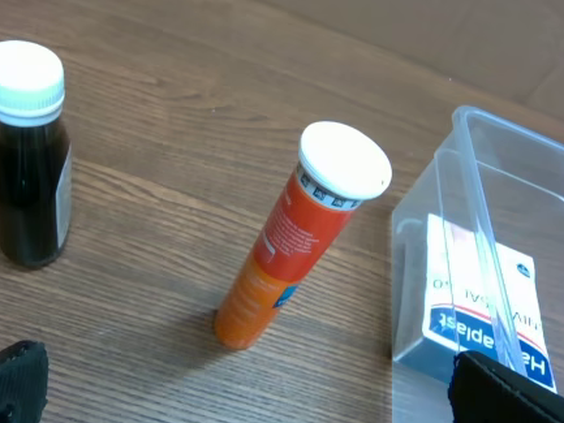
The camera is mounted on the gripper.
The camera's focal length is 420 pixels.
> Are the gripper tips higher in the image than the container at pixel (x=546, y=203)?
No.
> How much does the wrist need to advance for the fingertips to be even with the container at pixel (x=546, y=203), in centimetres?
22.3 cm from the fingertips.
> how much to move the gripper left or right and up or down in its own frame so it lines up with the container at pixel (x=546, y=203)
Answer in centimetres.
The gripper should go 22.9 cm to the right and 6.0 cm down.
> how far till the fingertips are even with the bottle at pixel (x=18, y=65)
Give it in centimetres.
Still 9.7 cm.
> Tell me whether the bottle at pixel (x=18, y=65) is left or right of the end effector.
left
